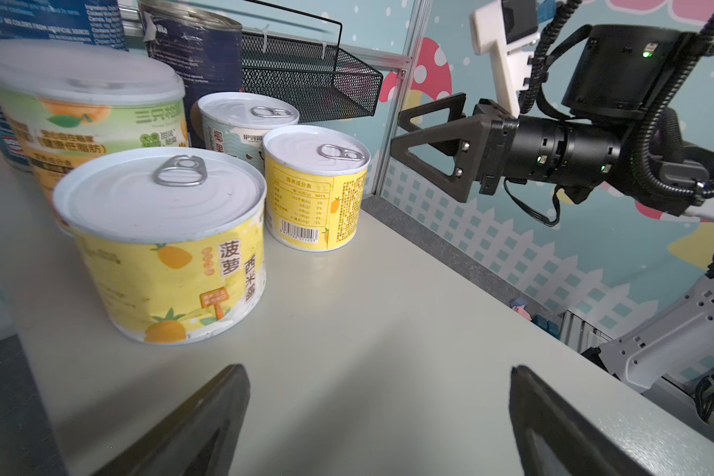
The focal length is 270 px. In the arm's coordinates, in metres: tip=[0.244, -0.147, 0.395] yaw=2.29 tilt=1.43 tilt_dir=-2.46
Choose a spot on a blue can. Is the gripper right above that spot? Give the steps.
Blue can: at (71, 20)
Where the gripper would land: (356, 432)
Offset right in the image ≈ -0.196 m
Offset up in the image ≈ 0.150 m
Image right, in the arm's axes = (cos(yaw), sin(yaw)) = (cos(2.29), sin(2.29)) = (-0.659, 0.752)
Image up, in the arm's axes = (-sin(yaw), cos(yaw)) = (-0.752, -0.659)
Move = offset right × image right + offset up × image up = -0.196 × (-0.659, 0.752) + 0.150 × (-0.752, -0.659) = (0.016, -0.246) m
Goal = tip + move = (0.244, -0.147) + (0.016, -0.246) = (0.260, -0.393) m
Distance to move = √(0.016² + (-0.246)²) = 0.247 m
Lined up (within 0.02 m)? 0.247 ≥ 0.02, so no
